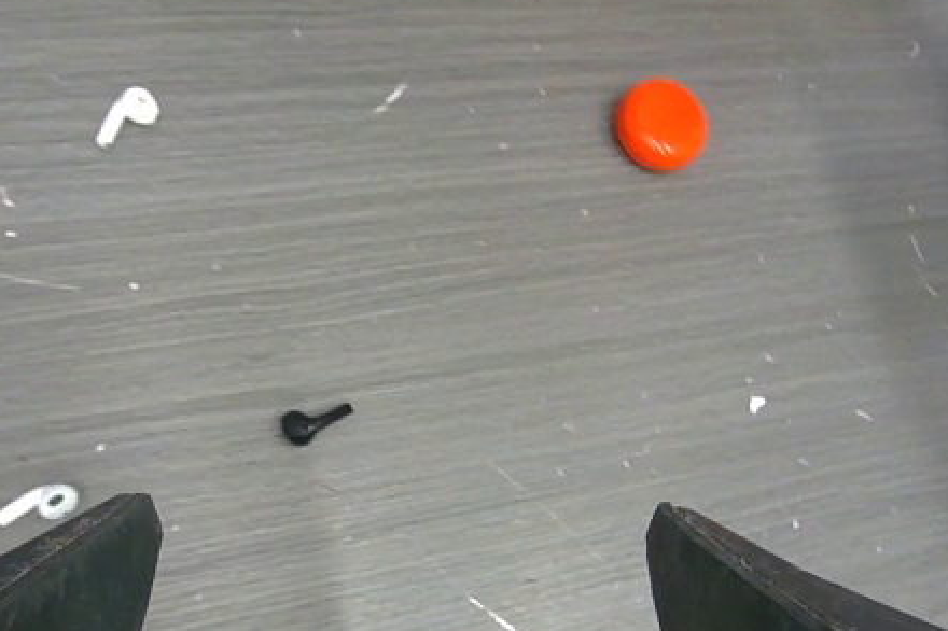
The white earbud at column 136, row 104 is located 30.7cm from the end effector's fingertips.
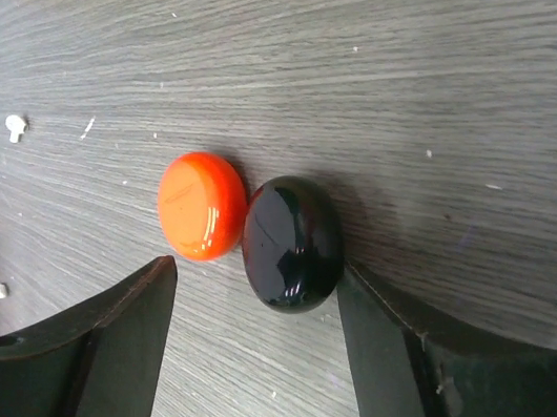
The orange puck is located 3.9cm from the end effector's fingertips.
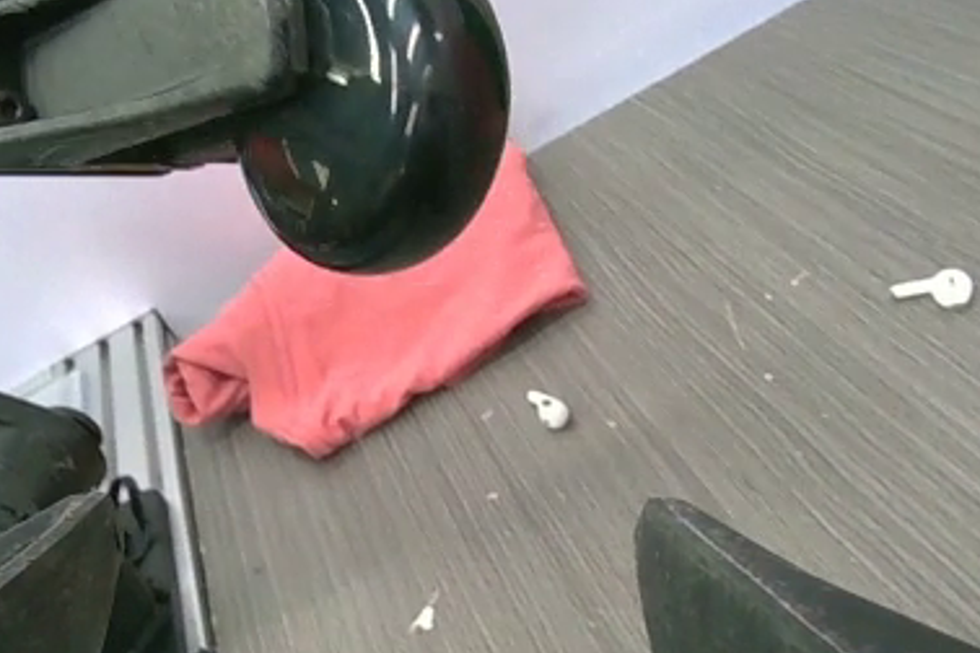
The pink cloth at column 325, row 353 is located 43.2cm from the end effector's fingertips.
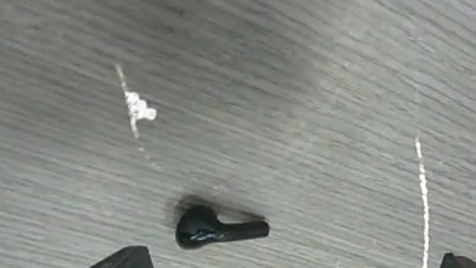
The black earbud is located 5.6cm from the end effector's fingertips.
